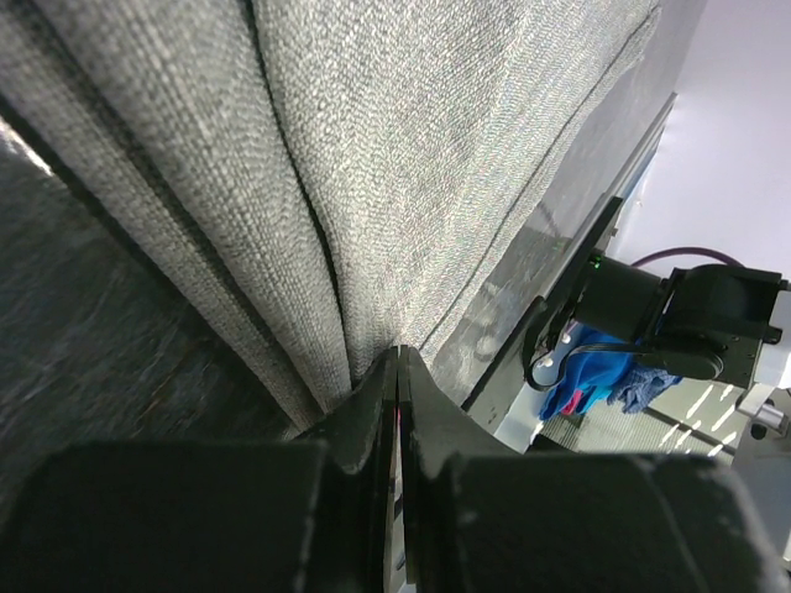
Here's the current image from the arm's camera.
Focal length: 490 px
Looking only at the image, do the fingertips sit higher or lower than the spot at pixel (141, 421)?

higher

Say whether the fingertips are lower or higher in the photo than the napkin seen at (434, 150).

lower

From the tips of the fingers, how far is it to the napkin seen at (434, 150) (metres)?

0.065

